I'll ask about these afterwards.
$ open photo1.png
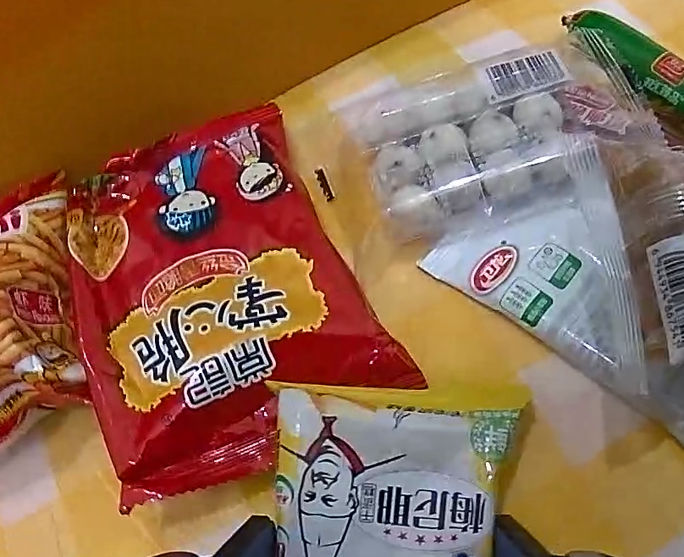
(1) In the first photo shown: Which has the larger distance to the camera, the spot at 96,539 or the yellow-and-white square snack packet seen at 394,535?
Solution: The spot at 96,539.
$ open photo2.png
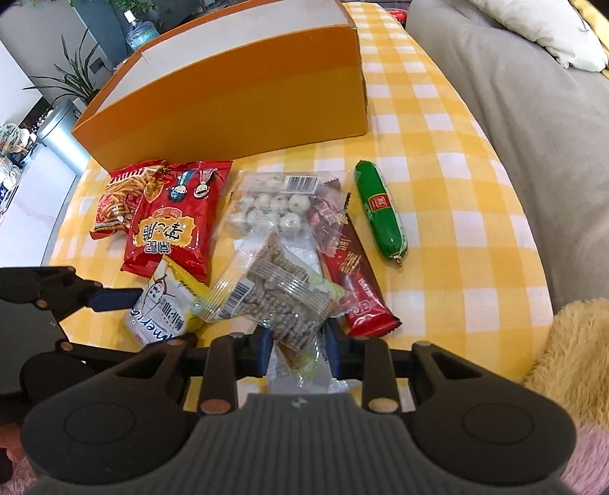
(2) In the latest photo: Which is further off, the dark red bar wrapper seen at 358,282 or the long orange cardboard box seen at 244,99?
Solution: The long orange cardboard box.
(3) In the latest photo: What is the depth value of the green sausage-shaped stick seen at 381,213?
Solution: 19.1 cm.
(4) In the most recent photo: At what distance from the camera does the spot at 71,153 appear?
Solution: 101.1 cm.
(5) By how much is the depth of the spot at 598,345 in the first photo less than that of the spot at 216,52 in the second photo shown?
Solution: 16.6 cm.
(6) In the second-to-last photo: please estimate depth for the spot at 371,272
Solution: 19.9 cm.
